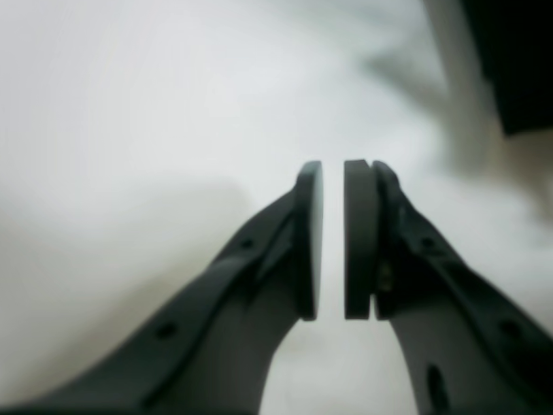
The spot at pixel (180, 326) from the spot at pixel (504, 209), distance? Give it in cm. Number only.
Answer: 17.3
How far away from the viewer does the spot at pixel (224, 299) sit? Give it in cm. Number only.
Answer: 7.1
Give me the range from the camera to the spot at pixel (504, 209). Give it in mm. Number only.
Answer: 174
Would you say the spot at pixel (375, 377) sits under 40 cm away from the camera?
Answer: Yes.
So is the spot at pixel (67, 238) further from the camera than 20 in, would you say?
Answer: No.
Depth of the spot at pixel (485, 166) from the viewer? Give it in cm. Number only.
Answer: 17.6
